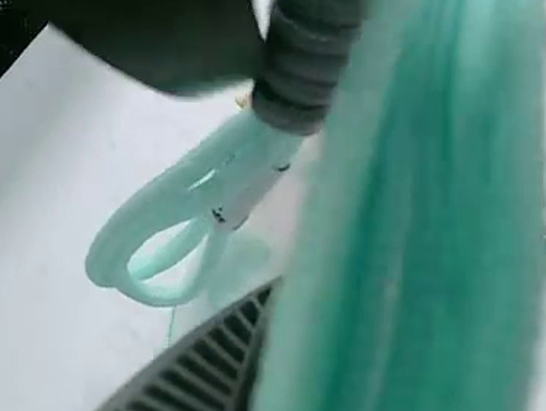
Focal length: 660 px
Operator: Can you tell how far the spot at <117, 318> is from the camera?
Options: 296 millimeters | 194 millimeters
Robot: 296 millimeters
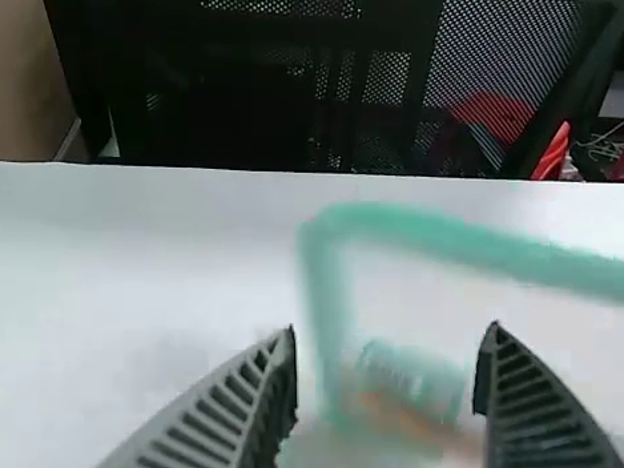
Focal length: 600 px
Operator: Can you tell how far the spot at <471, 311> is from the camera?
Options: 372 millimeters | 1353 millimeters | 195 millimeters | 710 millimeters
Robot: 372 millimeters
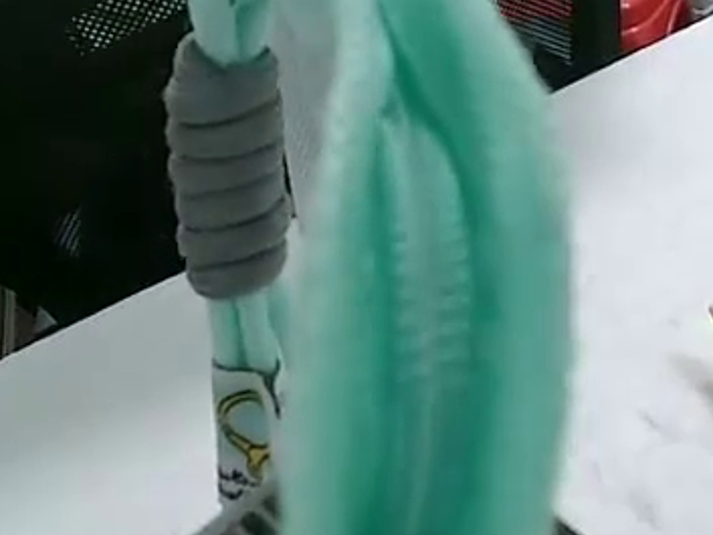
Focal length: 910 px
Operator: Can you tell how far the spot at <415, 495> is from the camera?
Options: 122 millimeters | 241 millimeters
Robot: 122 millimeters
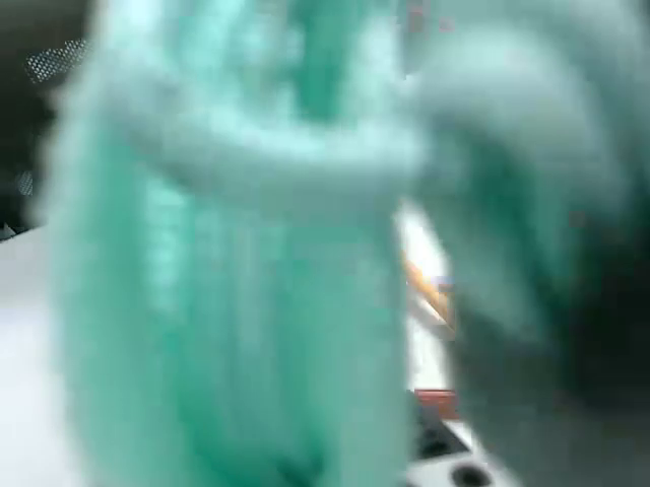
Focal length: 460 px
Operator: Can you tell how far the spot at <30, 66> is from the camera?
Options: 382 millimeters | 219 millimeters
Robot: 382 millimeters
